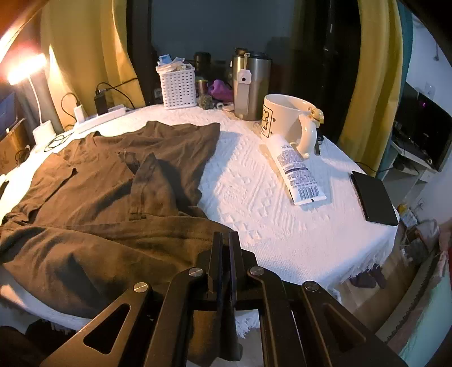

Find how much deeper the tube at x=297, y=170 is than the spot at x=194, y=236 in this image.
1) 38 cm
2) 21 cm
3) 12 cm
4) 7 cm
4) 7 cm

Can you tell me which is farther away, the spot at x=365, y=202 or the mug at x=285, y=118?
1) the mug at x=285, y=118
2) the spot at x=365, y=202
1) the mug at x=285, y=118

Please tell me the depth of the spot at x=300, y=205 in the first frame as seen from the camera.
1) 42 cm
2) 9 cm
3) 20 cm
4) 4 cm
3) 20 cm

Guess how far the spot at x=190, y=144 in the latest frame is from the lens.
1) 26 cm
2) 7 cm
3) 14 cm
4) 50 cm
1) 26 cm

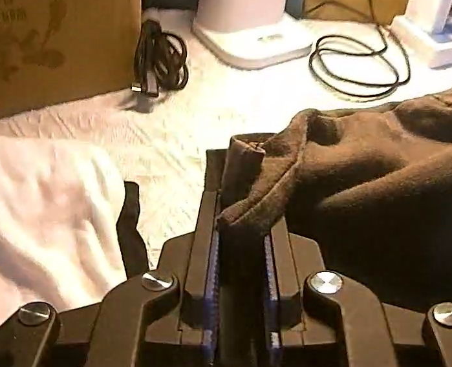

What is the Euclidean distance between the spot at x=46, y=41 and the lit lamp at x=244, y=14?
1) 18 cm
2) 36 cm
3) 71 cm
1) 18 cm

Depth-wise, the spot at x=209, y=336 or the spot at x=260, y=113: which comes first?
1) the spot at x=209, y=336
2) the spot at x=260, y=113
1) the spot at x=209, y=336

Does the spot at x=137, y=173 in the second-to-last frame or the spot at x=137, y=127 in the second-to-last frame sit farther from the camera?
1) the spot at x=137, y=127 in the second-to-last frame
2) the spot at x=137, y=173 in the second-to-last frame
1) the spot at x=137, y=127 in the second-to-last frame

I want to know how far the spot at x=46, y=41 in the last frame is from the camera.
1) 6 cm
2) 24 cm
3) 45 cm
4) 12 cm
2) 24 cm

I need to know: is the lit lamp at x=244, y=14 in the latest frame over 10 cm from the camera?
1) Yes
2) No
1) Yes

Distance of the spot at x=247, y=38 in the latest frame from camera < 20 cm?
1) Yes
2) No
2) No

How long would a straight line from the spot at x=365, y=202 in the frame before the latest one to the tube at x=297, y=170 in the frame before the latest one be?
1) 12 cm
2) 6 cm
1) 12 cm

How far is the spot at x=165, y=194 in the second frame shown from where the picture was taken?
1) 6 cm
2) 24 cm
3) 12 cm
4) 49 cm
2) 24 cm

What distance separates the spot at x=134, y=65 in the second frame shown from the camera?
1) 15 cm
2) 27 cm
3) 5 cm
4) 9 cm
2) 27 cm

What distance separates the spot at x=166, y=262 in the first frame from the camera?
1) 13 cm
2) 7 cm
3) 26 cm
1) 13 cm

